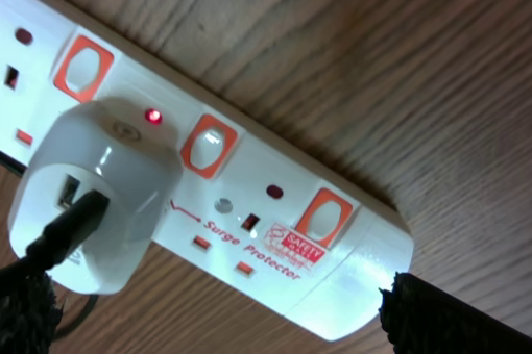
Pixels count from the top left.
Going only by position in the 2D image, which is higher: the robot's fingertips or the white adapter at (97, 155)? The white adapter at (97, 155) is higher in the 2D image.
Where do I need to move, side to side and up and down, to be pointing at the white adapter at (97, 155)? Move 3.9 centimetres left and 3.2 centimetres up to align with the white adapter at (97, 155).
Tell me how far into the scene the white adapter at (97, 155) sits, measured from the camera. Its depth is about 10.2 centimetres.
